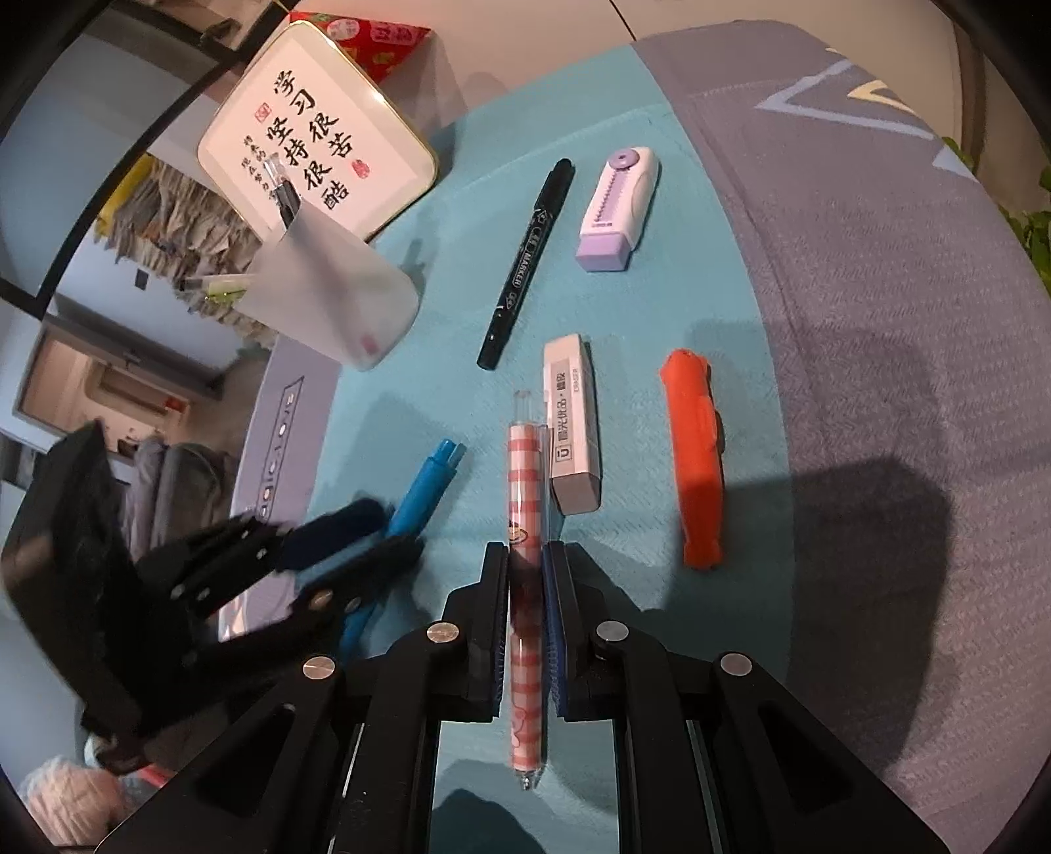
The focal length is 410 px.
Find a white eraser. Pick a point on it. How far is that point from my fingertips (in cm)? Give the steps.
Where the fingertips would meet: pixel (525, 560), depth ≈ 12.9 cm
White eraser: pixel (572, 427), depth ≈ 13.3 cm
Ahead = object depth - fingertip depth = 13.3 - 12.9 = 0.4 cm
Right of the fingertips ≈ 1.5 cm
Down from the fingertips ≈ -4.3 cm
Distance = √(ahead² + right² + down²) = √(0.4² + 1.5² + (-4.3)²) = 4.6 cm
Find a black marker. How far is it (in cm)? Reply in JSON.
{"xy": [526, 263], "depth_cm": 17.9}
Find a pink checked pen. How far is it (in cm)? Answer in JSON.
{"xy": [526, 500], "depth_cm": 12.5}
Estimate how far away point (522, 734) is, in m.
0.107
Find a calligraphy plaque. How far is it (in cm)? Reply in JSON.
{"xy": [316, 132], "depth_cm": 24.0}
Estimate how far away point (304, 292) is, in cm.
17.7
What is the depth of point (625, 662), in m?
0.071
